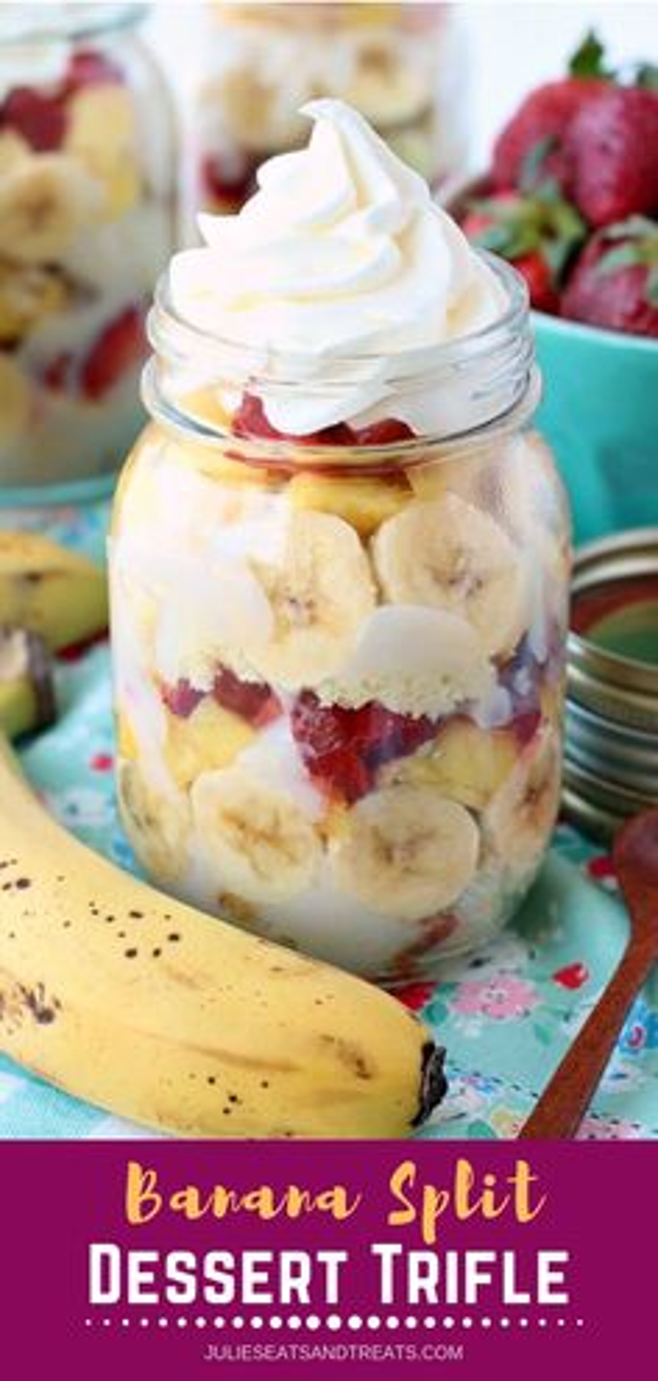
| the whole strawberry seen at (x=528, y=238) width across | 1.0 inches. |
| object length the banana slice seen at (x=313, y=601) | 1.3 inches. |
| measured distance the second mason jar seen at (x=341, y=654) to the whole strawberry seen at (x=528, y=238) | 7.3 inches. |
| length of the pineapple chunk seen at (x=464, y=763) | 0.9 inches. |
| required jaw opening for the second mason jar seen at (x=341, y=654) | 3.2 inches. |
